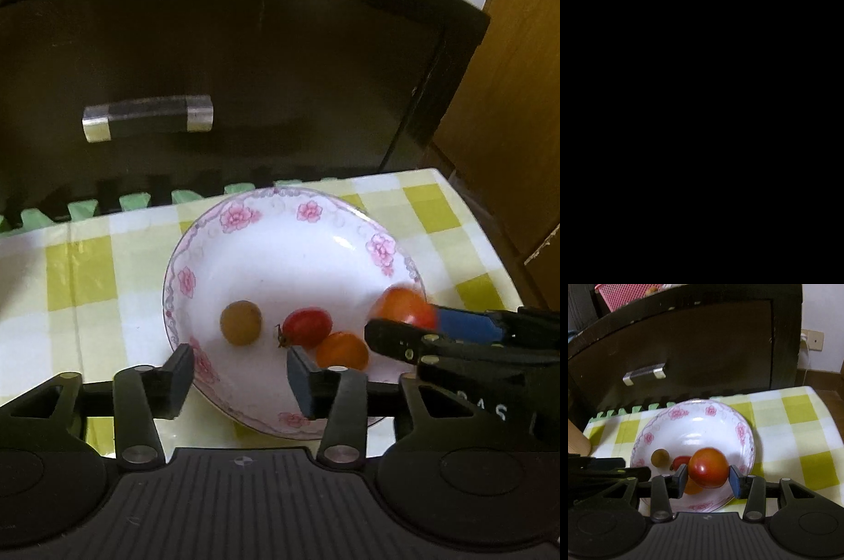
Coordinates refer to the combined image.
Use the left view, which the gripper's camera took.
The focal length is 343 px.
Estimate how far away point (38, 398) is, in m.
0.077
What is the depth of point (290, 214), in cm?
26.5
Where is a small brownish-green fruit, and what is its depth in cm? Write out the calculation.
Location: (240, 322)
Endpoints: (237, 301), (244, 345)
Span in the image = √((244 - 237)² + (345 - 301)²) = 45 px
Physical span ≈ 3.0 cm
Distance from the camera = focal length · physical span / span in the image = 343 · 3.0 / 45 = 22.9 cm
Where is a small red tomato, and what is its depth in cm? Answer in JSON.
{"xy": [306, 327], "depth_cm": 20.9}
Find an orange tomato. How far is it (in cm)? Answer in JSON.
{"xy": [341, 352], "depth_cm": 19.7}
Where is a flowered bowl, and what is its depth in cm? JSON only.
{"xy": [340, 244], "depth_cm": 26.4}
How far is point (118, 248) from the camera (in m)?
0.252
